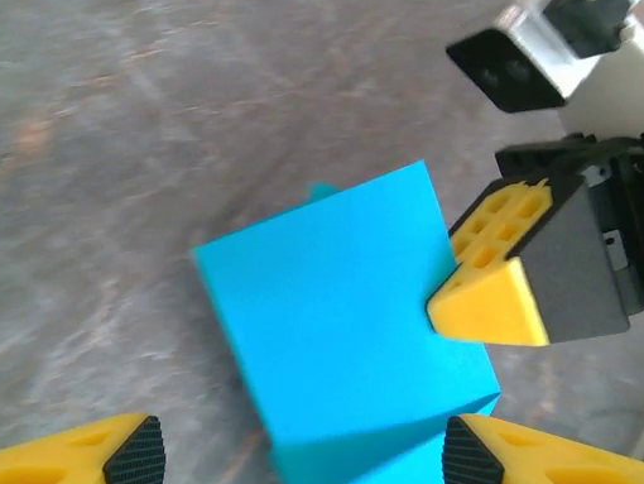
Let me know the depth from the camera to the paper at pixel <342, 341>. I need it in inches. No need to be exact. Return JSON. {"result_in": 7}
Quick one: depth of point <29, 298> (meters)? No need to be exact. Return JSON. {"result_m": 0.19}
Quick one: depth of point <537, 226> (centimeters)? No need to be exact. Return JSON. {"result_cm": 17}
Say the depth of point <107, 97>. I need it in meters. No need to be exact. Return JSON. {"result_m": 0.23}
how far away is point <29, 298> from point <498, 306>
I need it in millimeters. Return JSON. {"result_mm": 180}
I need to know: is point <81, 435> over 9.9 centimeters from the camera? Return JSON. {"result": false}
